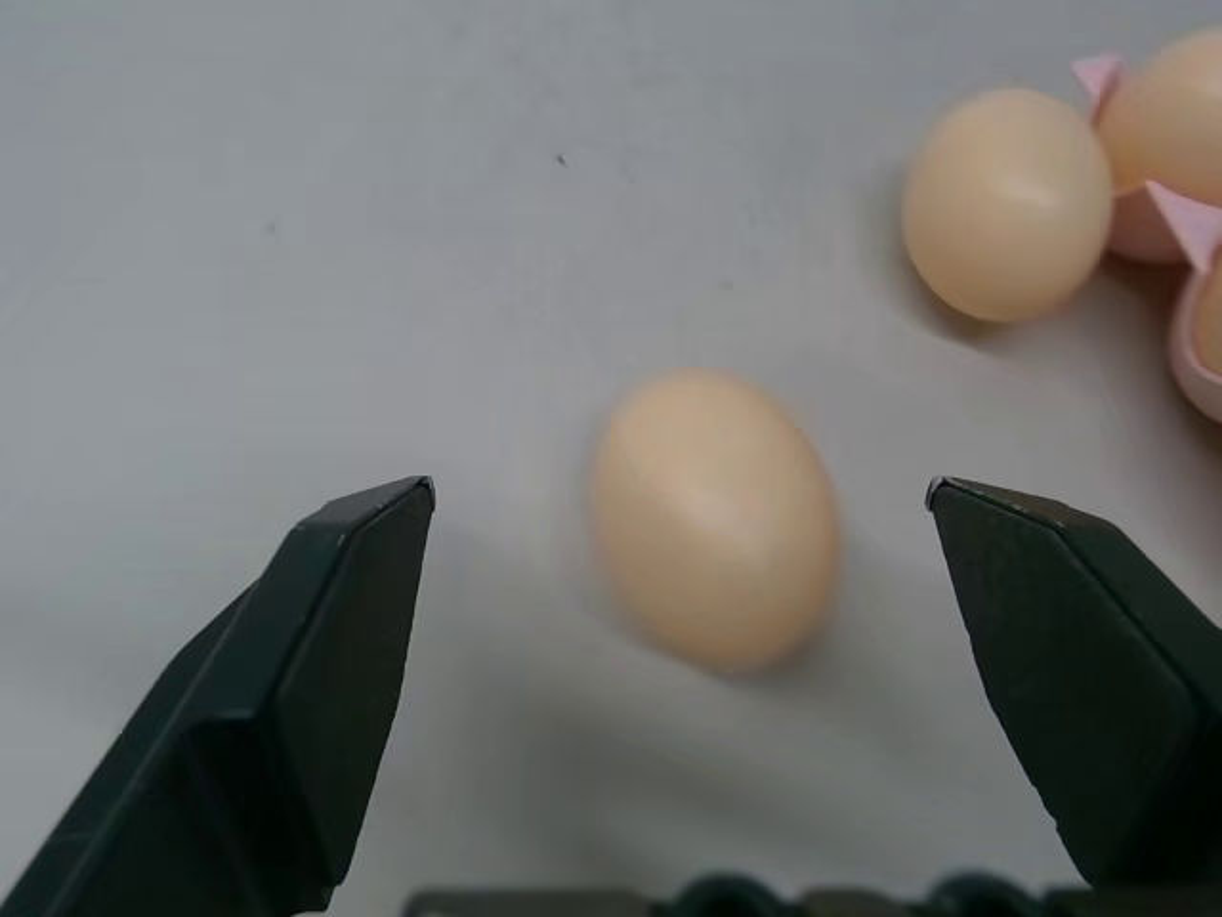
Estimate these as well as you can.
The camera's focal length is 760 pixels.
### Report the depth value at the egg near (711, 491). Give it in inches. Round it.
~4 in

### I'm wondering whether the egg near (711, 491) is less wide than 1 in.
no

